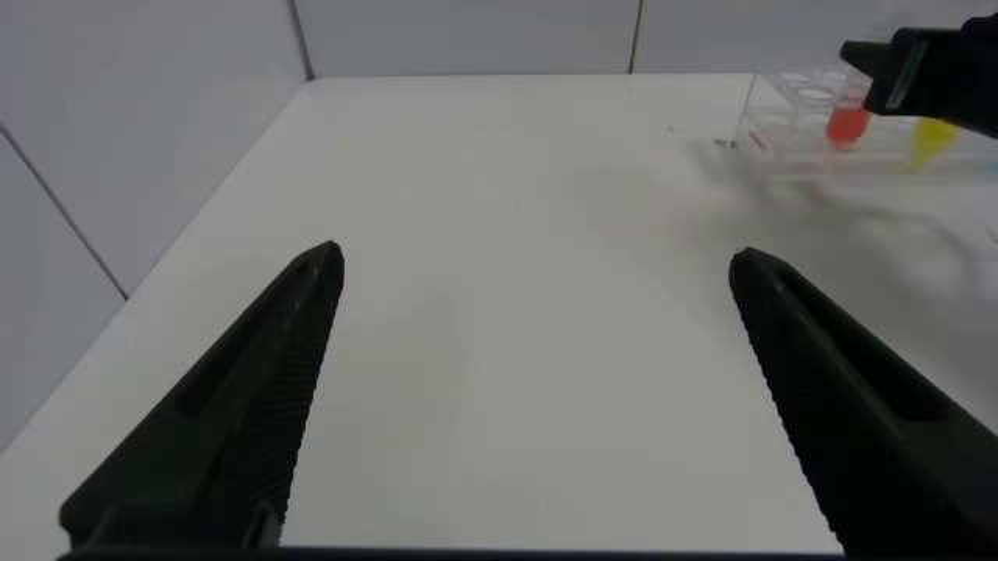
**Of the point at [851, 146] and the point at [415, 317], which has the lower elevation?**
the point at [415, 317]

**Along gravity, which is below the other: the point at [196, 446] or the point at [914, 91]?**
the point at [914, 91]

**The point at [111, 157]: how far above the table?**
about 8.0 cm

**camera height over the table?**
about 23.4 cm

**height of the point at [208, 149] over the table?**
about 3.4 cm

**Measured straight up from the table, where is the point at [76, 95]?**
about 12.1 cm

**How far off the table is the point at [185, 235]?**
about 0.0 cm

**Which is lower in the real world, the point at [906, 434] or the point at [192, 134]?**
the point at [192, 134]

